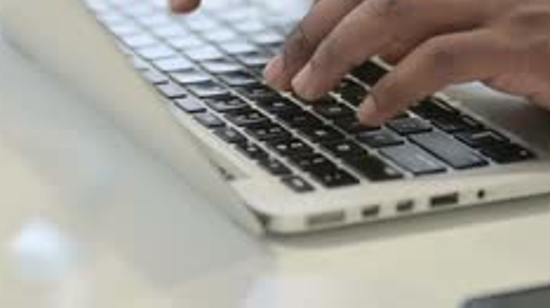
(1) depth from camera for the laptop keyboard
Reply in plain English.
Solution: It's about 4.0 feet away.
